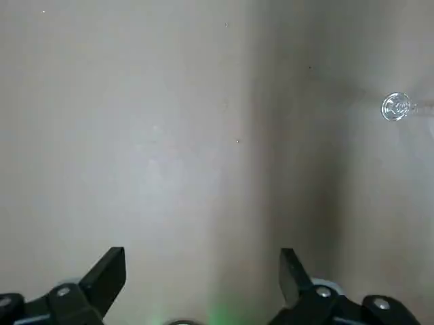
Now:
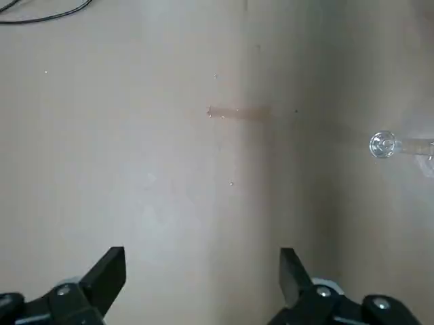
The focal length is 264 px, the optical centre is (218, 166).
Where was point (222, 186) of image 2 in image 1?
[226, 144]
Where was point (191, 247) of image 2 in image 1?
[193, 205]
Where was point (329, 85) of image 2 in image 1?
[345, 39]
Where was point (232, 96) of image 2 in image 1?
[241, 48]
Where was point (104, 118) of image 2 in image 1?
[104, 68]
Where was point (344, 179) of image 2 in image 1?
[352, 141]
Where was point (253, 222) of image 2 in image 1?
[257, 182]
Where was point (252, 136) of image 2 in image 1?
[260, 92]
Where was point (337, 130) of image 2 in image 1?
[349, 89]
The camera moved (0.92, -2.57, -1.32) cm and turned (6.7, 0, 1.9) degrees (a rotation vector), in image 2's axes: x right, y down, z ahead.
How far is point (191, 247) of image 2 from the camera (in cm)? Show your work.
In image 1: (193, 205)
Lens distortion: small
Corrected for the turn = (193, 205) rotated by (-6.7, 0, -1.9) degrees = (194, 238)
Disparity in y = 238 - 247 = -9 px, too small to triangulate
Estimated depth ~ 60.3 cm
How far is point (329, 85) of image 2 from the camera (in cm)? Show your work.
In image 1: (345, 39)
Lens distortion: small
Corrected for the turn = (345, 39) rotated by (-6.7, 0, -1.9) degrees = (335, 71)
Disparity in y = 71 - 85 = -14 px
Pixels from centre = 71 - 166 = -95 px
Depth = (focal length * move down - pixels from centre * move ahead) / disparity = (264 * (-2.57) - (-95) * (-1.32)) / (-14) = (-678.48 - 125.4) / (-14) = -803.88 / (-14) = 57.4 cm
